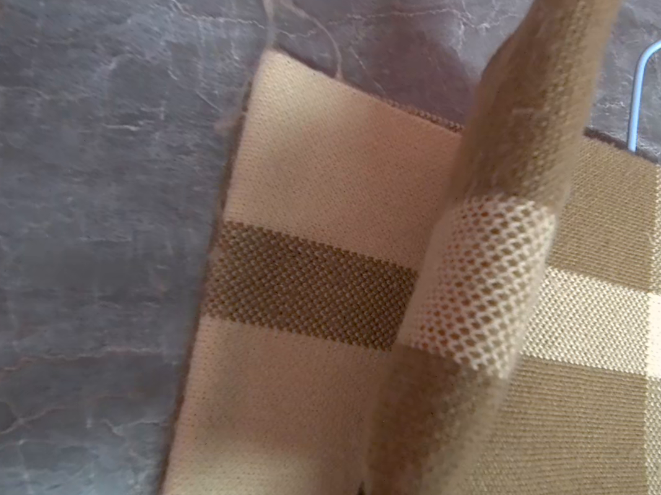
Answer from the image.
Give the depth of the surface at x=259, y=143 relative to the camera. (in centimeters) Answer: Approximately 15.2 cm
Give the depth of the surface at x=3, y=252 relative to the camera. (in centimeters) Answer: Approximately 13.8 cm
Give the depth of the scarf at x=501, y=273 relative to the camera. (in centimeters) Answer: Approximately 8.2 cm
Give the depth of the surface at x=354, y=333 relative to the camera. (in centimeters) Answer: Approximately 14.5 cm
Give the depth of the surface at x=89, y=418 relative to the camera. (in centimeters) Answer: Approximately 13.8 cm
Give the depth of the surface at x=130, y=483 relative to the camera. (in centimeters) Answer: Approximately 13.9 cm
